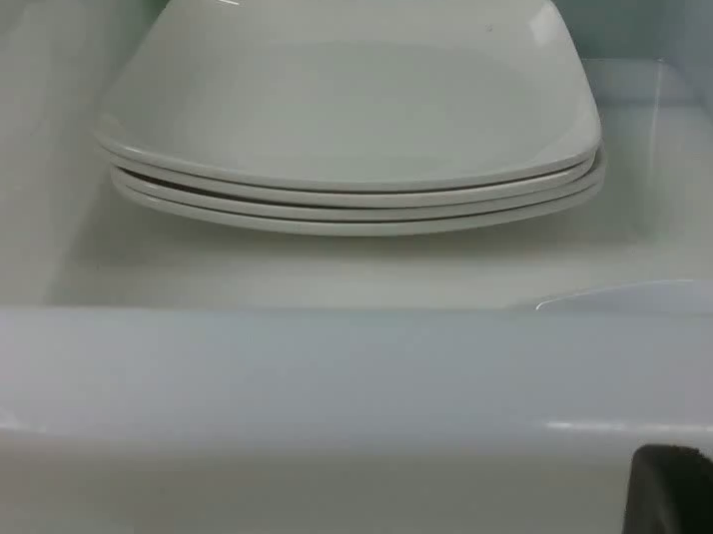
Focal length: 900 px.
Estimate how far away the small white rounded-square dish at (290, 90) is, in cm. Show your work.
True size ≈ 23.5 cm
Edge pixels: (115, 83), (591, 93)
Size in pixels = √((591 − 115)² + (93 − 83)²) = 476 px
Distance = focal length × true size / size in pixels = 900 × 23.5 / 476 = 44.4 cm
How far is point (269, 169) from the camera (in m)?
0.411
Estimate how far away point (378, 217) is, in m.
0.376
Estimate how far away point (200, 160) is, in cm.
40.7
